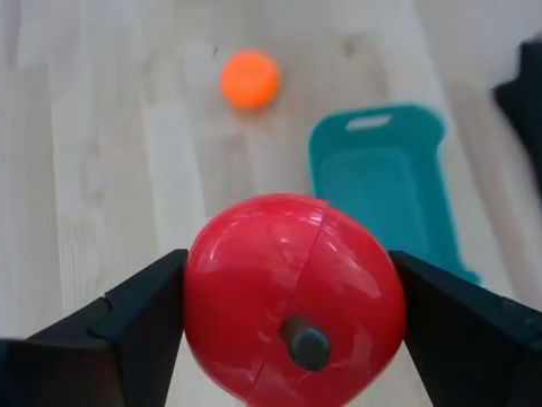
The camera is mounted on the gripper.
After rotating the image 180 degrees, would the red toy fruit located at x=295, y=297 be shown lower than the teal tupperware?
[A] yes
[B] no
B
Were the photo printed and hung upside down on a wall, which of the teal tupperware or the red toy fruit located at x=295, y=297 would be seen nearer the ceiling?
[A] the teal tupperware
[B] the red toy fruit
B
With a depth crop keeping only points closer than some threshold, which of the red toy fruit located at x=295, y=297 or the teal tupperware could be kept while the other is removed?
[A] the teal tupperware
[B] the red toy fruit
B
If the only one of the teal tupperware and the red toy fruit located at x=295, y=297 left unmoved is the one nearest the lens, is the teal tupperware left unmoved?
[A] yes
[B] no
B
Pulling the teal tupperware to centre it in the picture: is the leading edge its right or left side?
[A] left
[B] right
A
